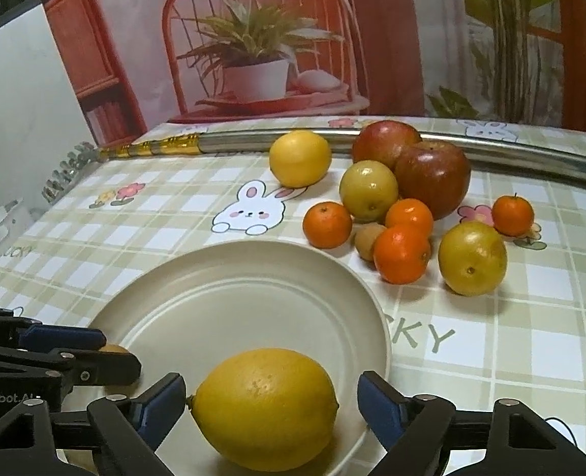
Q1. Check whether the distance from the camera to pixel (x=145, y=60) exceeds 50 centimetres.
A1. Yes

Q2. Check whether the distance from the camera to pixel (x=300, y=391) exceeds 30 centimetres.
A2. No

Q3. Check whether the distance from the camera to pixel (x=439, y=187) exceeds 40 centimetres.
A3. No

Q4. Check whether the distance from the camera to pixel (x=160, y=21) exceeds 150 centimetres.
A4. No

